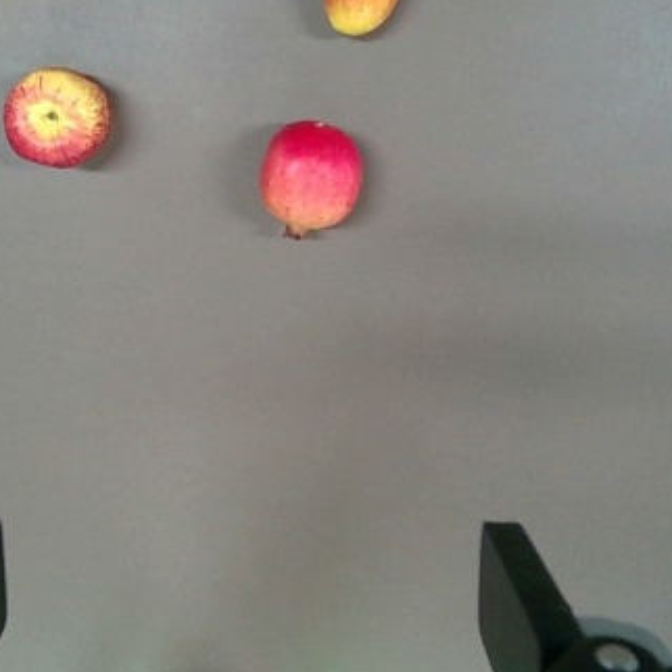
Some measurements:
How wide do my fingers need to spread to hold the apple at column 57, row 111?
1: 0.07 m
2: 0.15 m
1: 0.07 m
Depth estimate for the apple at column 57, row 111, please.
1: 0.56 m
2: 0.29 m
1: 0.56 m
